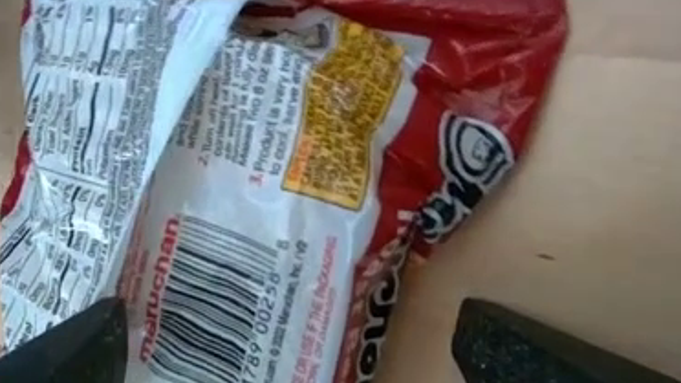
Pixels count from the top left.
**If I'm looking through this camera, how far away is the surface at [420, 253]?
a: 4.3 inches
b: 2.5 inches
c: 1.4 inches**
a

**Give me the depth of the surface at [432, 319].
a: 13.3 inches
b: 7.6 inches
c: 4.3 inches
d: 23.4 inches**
c

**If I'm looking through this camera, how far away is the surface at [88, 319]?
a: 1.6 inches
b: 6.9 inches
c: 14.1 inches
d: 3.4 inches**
d

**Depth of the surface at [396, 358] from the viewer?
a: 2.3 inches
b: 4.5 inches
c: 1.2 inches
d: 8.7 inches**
b

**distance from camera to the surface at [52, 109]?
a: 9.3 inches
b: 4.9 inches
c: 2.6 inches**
b

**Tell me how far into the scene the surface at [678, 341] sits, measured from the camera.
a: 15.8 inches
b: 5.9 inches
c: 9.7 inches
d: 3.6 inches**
d

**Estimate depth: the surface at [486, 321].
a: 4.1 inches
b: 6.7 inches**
a

